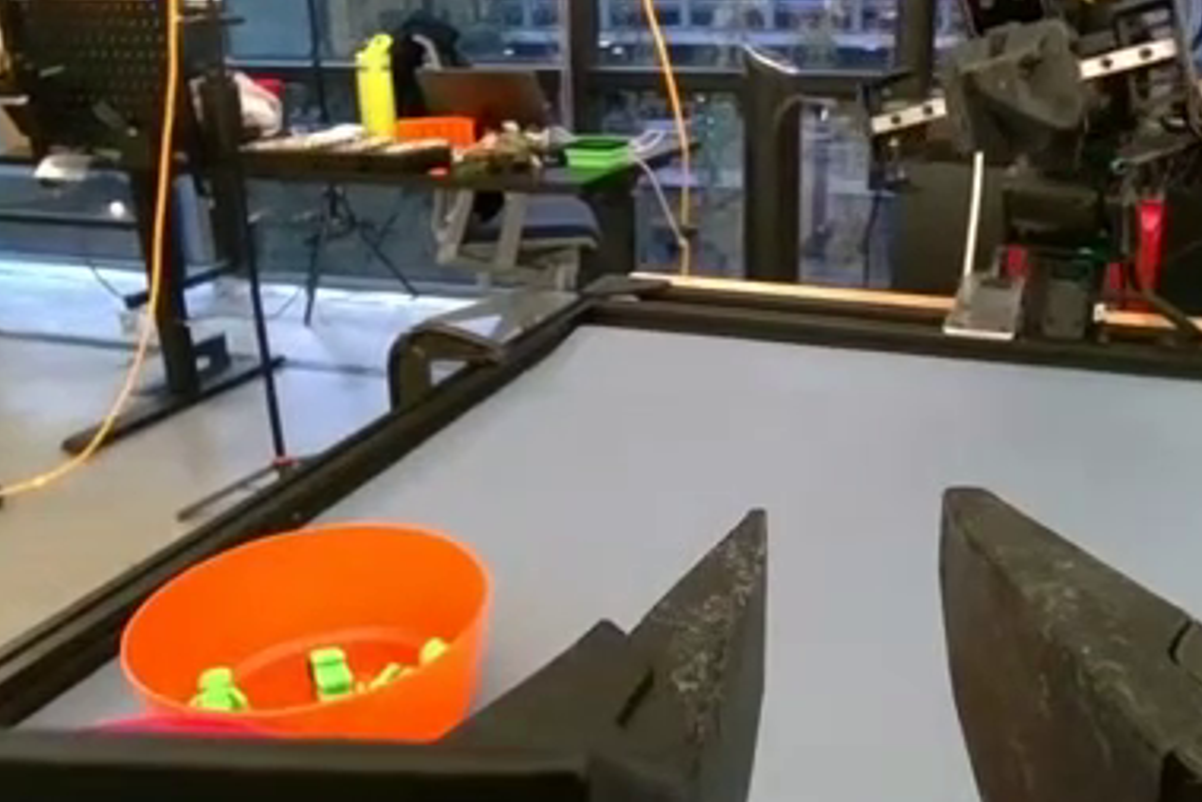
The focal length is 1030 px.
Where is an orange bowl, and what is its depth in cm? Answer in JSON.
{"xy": [366, 591], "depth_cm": 40.5}
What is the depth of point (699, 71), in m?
3.667
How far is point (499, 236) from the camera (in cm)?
340.4
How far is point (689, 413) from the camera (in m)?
0.647
